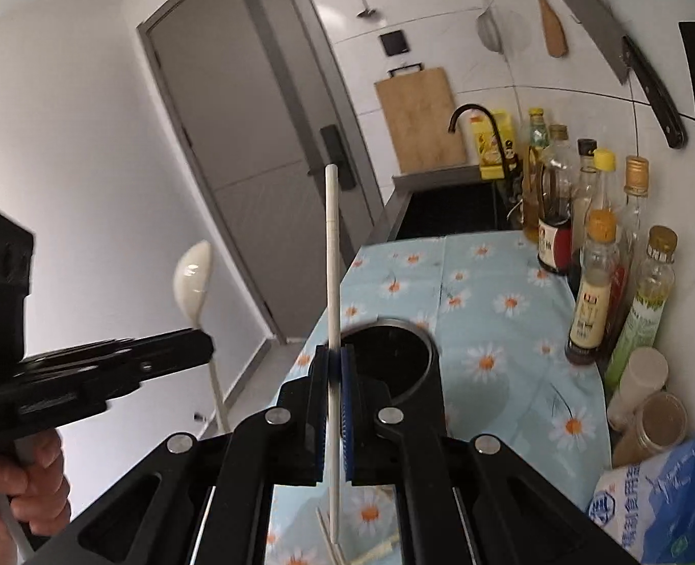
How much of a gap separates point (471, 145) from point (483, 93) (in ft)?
0.664

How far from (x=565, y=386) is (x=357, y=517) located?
28.9 centimetres

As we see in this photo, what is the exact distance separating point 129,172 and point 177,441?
5.076 feet

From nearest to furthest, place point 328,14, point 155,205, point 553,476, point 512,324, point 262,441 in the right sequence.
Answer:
point 262,441 → point 553,476 → point 512,324 → point 328,14 → point 155,205

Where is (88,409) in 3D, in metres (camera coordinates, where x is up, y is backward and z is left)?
(-0.049, -0.081, 0.098)

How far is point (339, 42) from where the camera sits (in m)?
0.892

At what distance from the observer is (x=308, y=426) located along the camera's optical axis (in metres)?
0.078

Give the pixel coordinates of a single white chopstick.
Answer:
(332,298)

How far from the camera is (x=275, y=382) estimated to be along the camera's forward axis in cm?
172.1

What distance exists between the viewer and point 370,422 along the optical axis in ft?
0.263

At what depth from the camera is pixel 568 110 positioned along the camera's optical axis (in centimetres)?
41.6

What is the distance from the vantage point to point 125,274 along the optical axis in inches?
44.70

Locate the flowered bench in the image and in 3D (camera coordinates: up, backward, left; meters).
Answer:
(487, 298), at (-0.027, -0.497, -0.239)

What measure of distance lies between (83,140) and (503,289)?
158.7 centimetres

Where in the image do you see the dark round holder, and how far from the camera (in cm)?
[406,349], 28.0 cm

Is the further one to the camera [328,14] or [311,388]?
[328,14]

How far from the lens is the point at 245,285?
1790 millimetres

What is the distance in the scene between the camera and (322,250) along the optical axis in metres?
1.502

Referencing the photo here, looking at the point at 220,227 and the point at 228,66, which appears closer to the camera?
the point at 228,66

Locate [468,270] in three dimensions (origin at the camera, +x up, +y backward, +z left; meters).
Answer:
(0.024, -0.581, -0.238)
